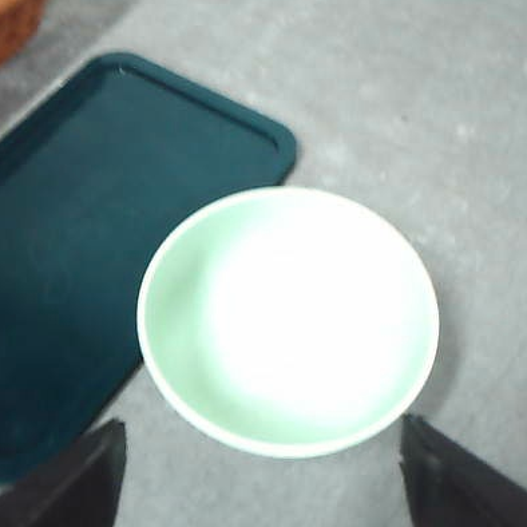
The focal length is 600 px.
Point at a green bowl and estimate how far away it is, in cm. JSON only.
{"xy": [288, 319], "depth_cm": 33.6}
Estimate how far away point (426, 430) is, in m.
0.12
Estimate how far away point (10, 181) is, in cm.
36.9
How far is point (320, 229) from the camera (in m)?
0.33
